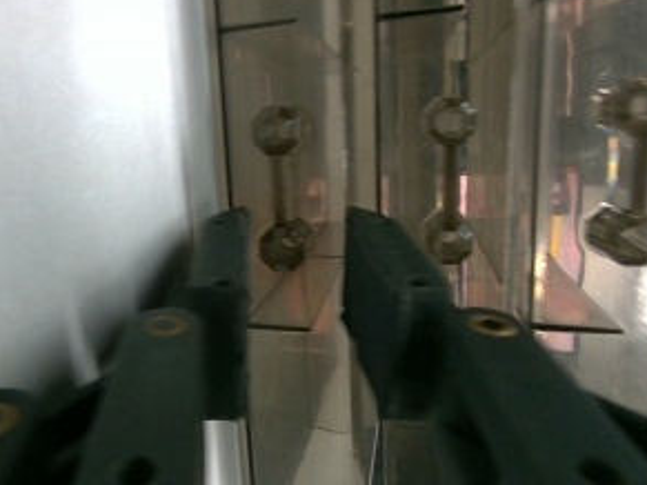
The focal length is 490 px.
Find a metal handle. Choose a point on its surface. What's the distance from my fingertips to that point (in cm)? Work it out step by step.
Where the fingertips would meet: pixel (293, 245), depth ≈ 11.2 cm
Metal handle: pixel (636, 105), depth ≈ 8.6 cm
Forward = object depth - fingertip depth = 8.6 - 11.2 = -2.6 cm
Right of the fingertips ≈ 6.0 cm
Down from the fingertips ≈ -2.7 cm
Straight-line distance = √(forward² + right² + down²) = √((-2.6)² + 6.0² + (-2.7)²) = 7.1 cm
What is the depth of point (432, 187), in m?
0.106
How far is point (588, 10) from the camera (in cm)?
9.5
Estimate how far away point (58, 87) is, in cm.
6.7
